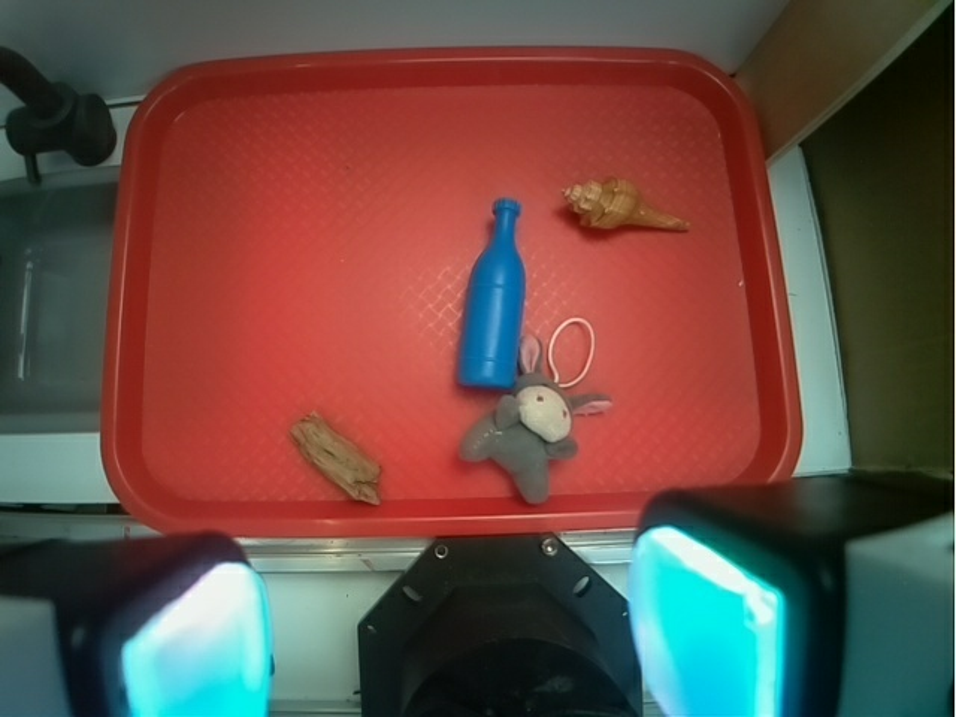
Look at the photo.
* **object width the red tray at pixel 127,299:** 40.1 cm
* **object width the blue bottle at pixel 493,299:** 3.1 cm
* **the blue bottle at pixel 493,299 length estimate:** 10.9 cm
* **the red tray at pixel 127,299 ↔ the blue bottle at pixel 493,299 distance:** 21.3 cm
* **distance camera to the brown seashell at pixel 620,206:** 27.9 cm
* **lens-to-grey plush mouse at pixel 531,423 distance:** 25.2 cm
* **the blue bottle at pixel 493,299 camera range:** 26.8 cm
